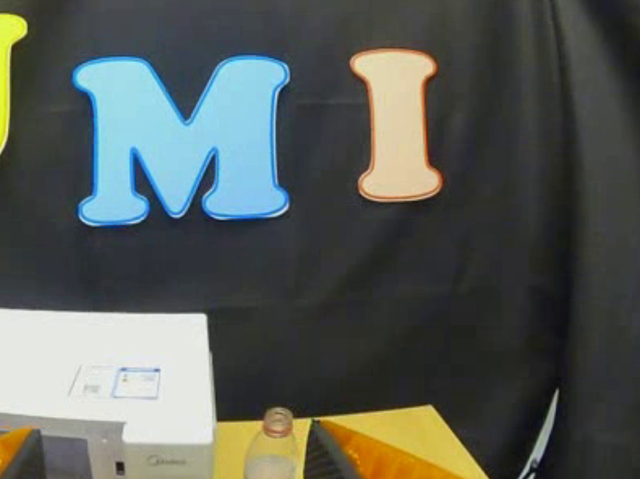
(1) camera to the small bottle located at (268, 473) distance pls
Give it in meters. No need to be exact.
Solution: 0.50m
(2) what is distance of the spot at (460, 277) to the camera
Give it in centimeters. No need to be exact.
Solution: 98cm
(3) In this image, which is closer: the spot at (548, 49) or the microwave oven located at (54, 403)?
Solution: the microwave oven located at (54, 403)
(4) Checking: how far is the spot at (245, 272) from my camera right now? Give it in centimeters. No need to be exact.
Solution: 85cm
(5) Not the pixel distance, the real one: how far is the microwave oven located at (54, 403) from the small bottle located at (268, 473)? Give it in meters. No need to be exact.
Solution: 0.24m
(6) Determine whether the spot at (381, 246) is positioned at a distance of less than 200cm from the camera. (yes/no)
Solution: yes
